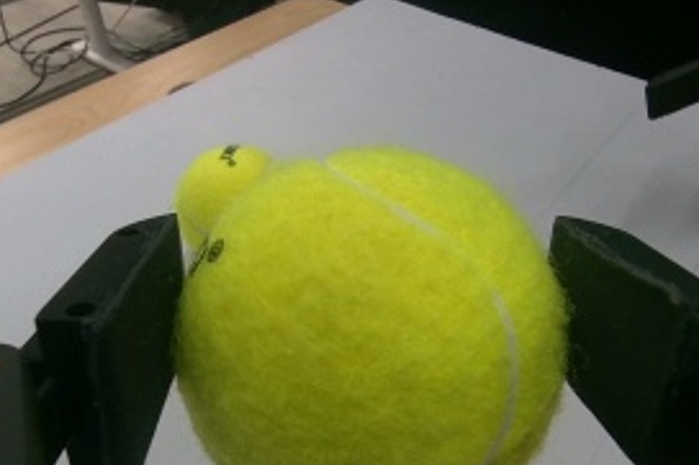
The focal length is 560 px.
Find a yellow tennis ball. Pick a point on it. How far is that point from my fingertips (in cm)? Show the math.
Where the fingertips would meet: at (353, 278), depth ≈ 10.8 cm
Yellow tennis ball: at (371, 317), depth ≈ 8.3 cm
Ahead = object depth - fingertip depth = 8.3 - 10.8 = -2.5 cm
Right of the fingertips ≈ 0.2 cm
Down from the fingertips ≈ 0.7 cm
Total distance = √(ahead² + right² + down²) = √((-2.5)² + 0.2² + 0.7²) = 2.6 cm
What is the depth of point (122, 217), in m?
0.350
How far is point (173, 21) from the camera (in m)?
2.113
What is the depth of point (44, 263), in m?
0.322
